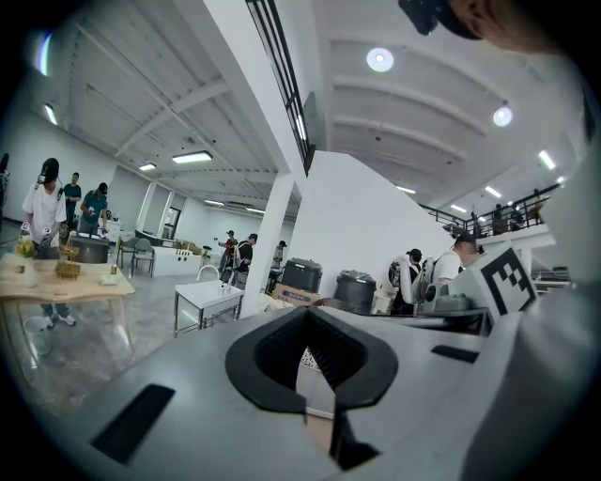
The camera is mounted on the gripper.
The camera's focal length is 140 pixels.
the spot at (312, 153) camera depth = 315.8 centimeters
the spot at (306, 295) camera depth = 173.6 centimeters
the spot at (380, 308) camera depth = 195.7 centimeters
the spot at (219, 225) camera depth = 482.5 centimeters
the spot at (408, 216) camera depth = 253.5 centimeters
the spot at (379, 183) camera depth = 270.4 centimeters
